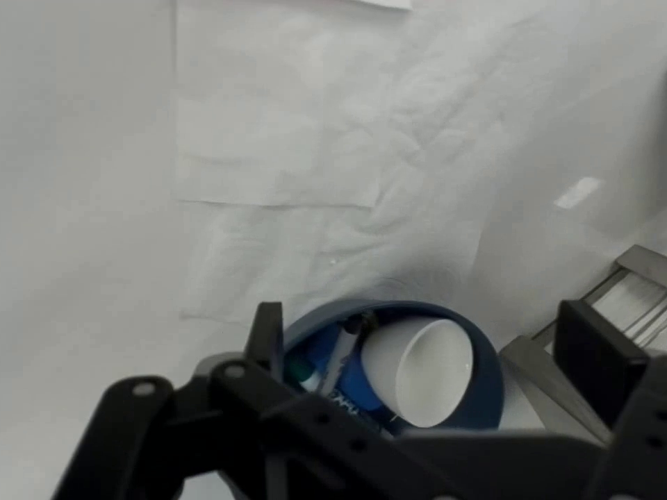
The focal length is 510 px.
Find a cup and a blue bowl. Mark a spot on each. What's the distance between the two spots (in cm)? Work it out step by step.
Cup: pixel (417, 353), depth ≈ 28.6 cm
Blue bowl: pixel (479, 410), depth ≈ 32.9 cm
Offset across the image ≈ 6.6 cm
Depth offset = 32.9 - 28.6 = 4.3 cm
Straight-line distance = sqrt(offset across the image^2 + depth offset^2) = sqrt(6.6^2 + 4.3^2) = 7.9 cm
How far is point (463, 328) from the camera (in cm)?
29.7
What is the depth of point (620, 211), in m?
0.384
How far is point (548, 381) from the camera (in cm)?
35.3
